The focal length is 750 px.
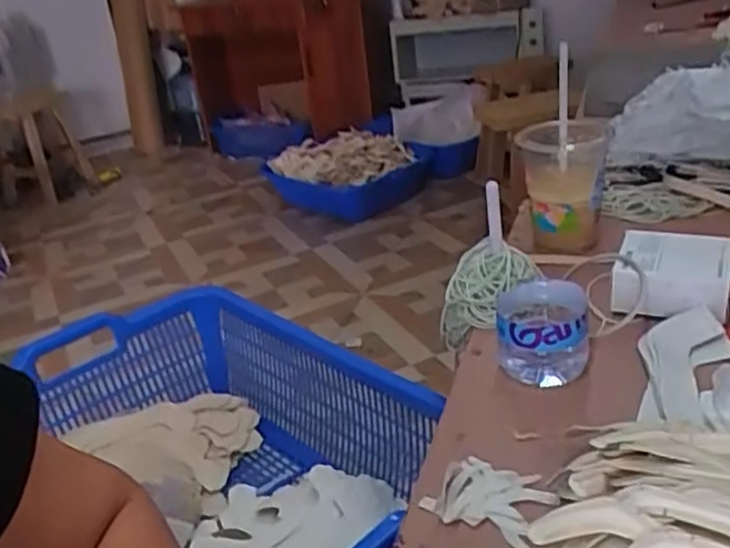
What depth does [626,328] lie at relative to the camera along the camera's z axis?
2.061 feet

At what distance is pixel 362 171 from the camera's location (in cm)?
273.9

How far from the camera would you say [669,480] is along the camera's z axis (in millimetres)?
385

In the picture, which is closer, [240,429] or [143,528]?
[143,528]

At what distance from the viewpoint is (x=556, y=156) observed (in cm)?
73.2

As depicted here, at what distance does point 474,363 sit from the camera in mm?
630

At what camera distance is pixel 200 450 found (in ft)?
2.968

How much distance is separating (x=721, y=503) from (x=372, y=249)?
234.3 centimetres

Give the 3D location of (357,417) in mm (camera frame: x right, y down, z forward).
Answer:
(-8, 161, 836)

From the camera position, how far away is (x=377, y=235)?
2703mm

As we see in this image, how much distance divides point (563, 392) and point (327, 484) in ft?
0.987

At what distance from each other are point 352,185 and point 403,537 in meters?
2.373

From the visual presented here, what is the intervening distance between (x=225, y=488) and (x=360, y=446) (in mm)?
164

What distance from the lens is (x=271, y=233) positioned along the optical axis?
9.558ft

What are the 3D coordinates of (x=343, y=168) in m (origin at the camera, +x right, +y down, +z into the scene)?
(-0.082, -0.400, 2.814)

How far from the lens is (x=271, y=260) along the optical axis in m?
2.629

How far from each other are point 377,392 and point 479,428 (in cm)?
25.0

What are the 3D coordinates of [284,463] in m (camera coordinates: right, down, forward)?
(-0.098, 0.231, 0.909)

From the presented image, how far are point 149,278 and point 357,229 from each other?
29.77 inches

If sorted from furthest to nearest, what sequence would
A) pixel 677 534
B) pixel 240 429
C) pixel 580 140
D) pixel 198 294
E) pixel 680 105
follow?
pixel 198 294 → pixel 240 429 → pixel 680 105 → pixel 580 140 → pixel 677 534

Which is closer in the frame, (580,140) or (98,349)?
(580,140)

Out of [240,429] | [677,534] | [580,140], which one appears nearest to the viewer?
[677,534]

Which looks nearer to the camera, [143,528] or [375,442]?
[143,528]
